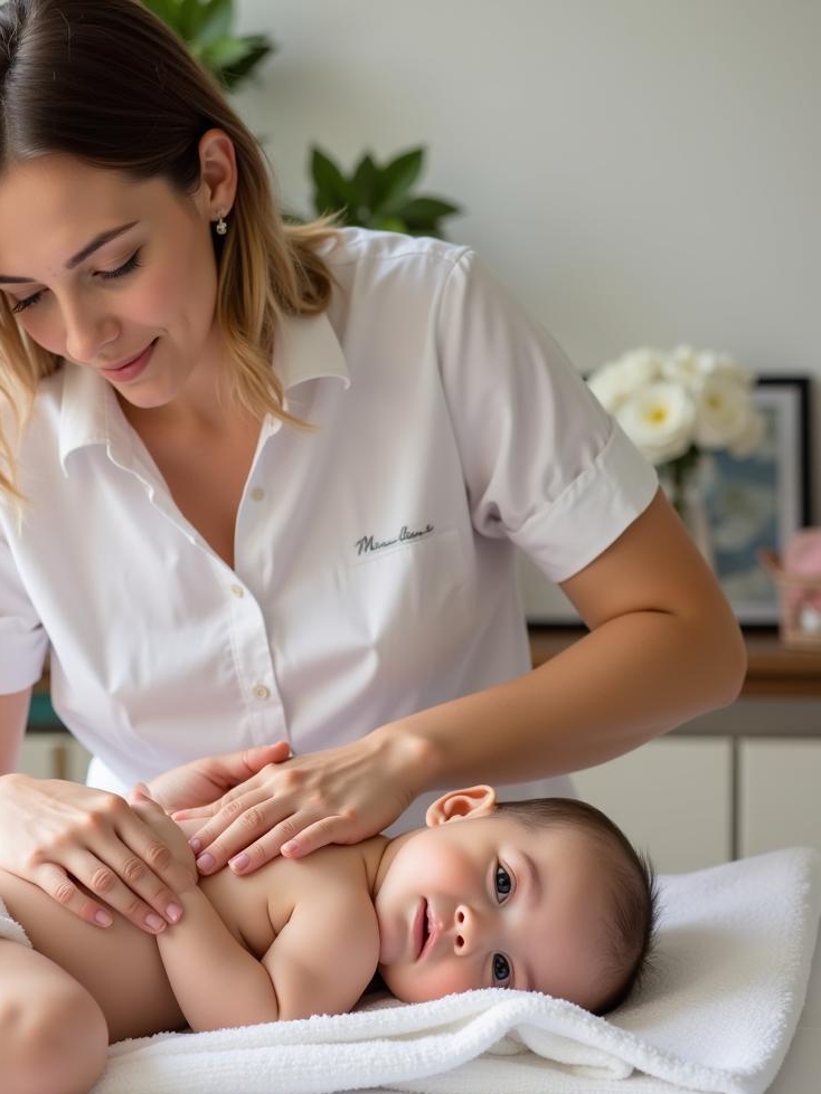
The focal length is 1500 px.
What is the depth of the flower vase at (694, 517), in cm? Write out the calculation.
Edges: (700, 452), (711, 570)
Actual size: about 25.2 cm
Size in the image = sqrt((711 - 700)^2 + (570 - 452)^2) = 119 px
Depth = focal length * actual size / size in the image = 1500 * 25.2 / 119 = 317.6 cm
